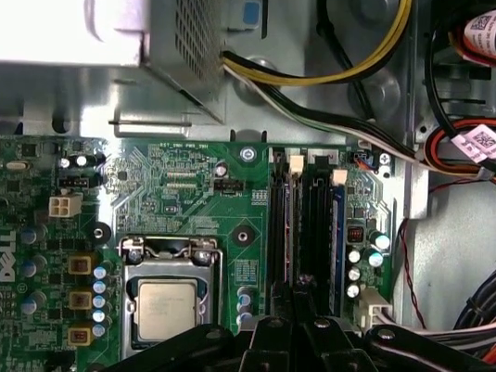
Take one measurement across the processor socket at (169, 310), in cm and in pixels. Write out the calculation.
True size: about 3.1 cm
Opposite edges: (136, 310), (197, 310)
Size in pixels = 197 - 136 = 61 px
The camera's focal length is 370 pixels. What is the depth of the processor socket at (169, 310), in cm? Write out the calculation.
Distance = focal length * true size / size in pixels = 370 * 3.1 / 61 = 18.8 cm
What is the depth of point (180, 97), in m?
0.09
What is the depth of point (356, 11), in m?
0.21
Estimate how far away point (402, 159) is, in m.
0.19
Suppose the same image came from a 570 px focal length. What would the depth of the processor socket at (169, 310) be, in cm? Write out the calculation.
Distance = focal length * true size / size in pixels = 570 * 3.1 / 61 = 29.0 cm
